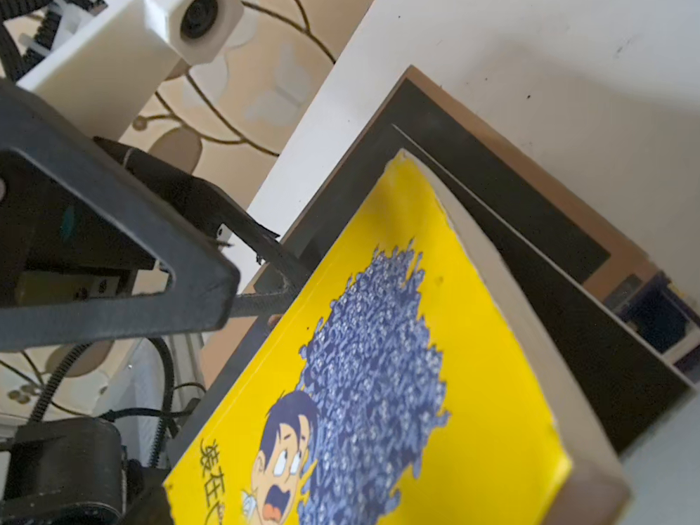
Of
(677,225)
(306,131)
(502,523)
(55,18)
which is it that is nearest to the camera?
(502,523)

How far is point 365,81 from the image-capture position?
1.462 ft

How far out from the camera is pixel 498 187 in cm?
17.8

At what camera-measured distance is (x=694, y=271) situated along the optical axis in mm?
205

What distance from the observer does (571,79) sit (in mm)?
278

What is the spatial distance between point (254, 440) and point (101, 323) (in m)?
0.059

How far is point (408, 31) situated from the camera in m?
0.419

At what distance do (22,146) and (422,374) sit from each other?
10.6cm

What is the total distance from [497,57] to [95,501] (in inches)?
15.17

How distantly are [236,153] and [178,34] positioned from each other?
43.8cm

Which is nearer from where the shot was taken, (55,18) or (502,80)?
(55,18)

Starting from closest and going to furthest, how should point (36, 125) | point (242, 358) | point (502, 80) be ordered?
point (36, 125) < point (242, 358) < point (502, 80)

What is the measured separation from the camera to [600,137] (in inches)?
9.96

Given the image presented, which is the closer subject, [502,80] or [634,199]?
[634,199]

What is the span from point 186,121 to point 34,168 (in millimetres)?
465

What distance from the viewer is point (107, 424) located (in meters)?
0.352

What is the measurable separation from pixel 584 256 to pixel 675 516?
0.108m

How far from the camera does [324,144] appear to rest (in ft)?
1.509

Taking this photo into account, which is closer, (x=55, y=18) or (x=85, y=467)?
(x=55, y=18)

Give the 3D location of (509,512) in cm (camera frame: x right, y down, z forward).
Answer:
(2.1, 3.1, 6.6)

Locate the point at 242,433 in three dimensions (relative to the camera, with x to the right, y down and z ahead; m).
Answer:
(-0.037, 0.054, 0.161)

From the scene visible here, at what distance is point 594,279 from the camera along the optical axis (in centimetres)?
14.6

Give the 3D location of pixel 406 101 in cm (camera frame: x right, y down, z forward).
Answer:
(2.7, -7.3, 22.8)
